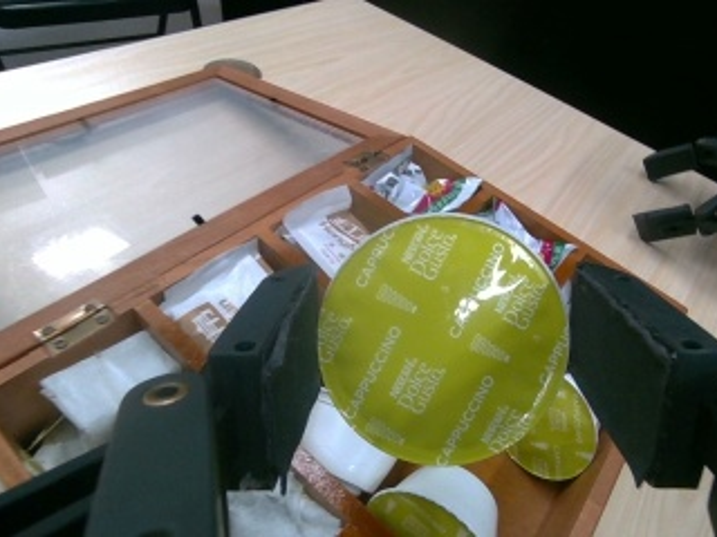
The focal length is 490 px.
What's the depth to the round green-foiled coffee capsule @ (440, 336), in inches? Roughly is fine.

4

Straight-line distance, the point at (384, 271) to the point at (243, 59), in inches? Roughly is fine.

17

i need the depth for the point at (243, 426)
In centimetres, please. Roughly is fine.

7

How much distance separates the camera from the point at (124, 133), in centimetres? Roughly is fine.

34

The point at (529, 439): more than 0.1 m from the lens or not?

Yes

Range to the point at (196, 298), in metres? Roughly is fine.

0.22

